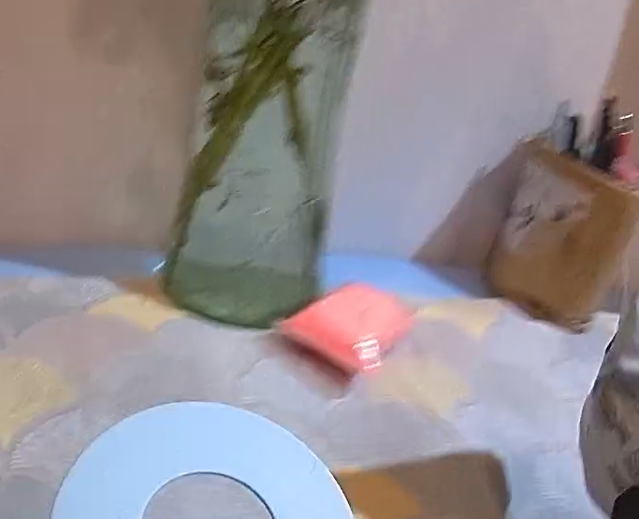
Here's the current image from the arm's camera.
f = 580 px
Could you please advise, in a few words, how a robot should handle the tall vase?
Grip gently and keep it upright.

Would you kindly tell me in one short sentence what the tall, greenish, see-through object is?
It is a glass vase with plant stems inside.

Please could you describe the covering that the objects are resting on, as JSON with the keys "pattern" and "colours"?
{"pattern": "overlapping rounded scallops", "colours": ["grey", "white", "yellow"]}

How far off is the pink soft packet located at (348, 329) from whoever took this picture?
0.261m

Tell me how far into the scene the point at (82, 508) sits, measured from the camera.
0.095m

